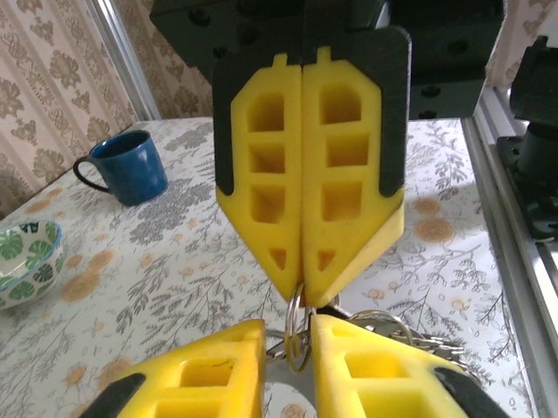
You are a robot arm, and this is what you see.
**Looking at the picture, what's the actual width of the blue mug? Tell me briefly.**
To fit around the blue mug, the fingers should spread 116 millimeters.

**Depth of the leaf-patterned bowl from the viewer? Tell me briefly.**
In this image, the depth of the leaf-patterned bowl is roughly 415 millimeters.

